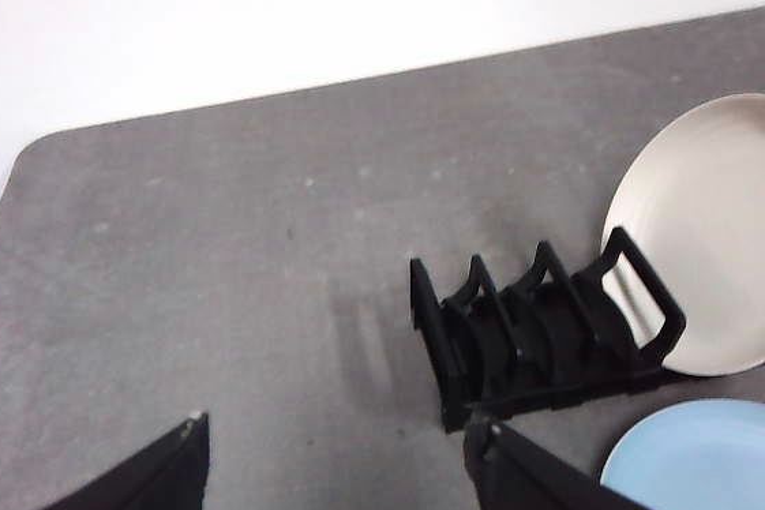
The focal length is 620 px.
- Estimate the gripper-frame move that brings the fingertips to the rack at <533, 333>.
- 162 millimetres to the right; 129 millimetres down; 359 millimetres forward
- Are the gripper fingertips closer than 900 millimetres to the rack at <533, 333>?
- yes
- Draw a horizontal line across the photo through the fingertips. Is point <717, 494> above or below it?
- below
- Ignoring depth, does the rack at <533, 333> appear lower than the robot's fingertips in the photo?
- no
